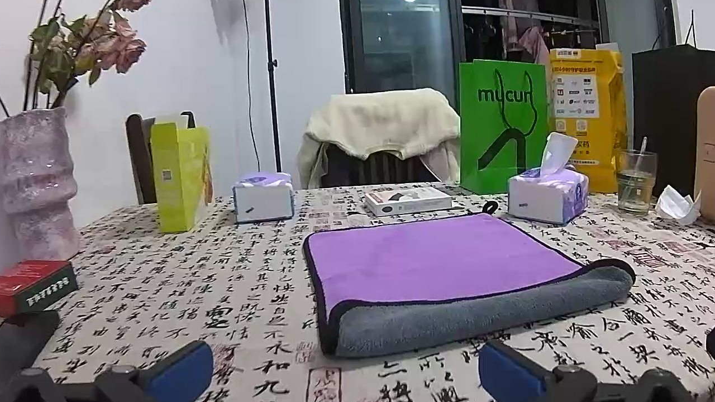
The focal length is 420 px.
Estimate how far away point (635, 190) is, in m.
0.590
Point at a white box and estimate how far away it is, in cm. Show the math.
Position in the image: (408, 199)
Opposite edges: (365, 204), (451, 197)
Apparent size = √((451 − 365)² + (204 − 197)²) = 86 px
True size ≈ 14.6 cm
Depth = focal length × true size / apparent size = 420 × 14.6 / 86 = 71.3 cm
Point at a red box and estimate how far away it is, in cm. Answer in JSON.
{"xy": [25, 286], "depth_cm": 35.9}
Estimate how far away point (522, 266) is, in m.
0.417
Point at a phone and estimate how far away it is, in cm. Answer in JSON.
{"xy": [3, 355], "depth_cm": 26.7}
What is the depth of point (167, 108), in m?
1.222
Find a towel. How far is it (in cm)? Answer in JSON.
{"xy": [438, 266], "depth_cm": 43.7}
